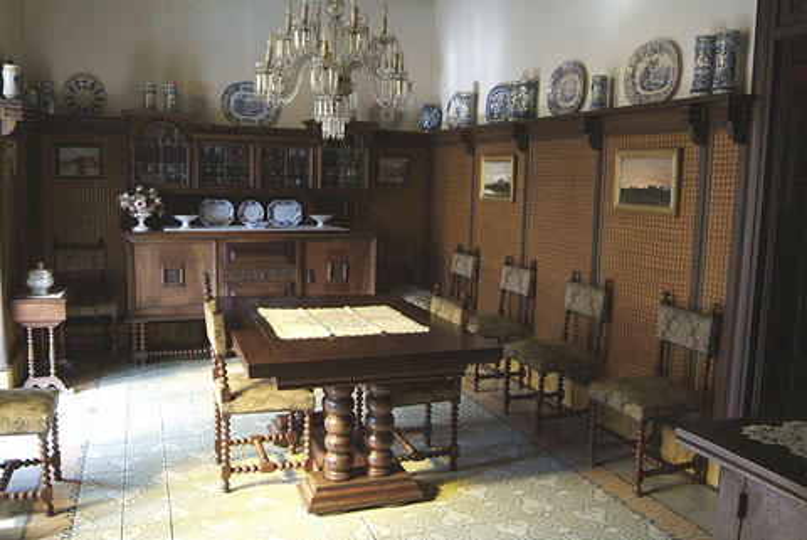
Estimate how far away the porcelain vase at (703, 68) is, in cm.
346.1
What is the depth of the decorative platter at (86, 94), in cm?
562.4
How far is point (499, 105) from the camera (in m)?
5.253
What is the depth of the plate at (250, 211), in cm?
610.4
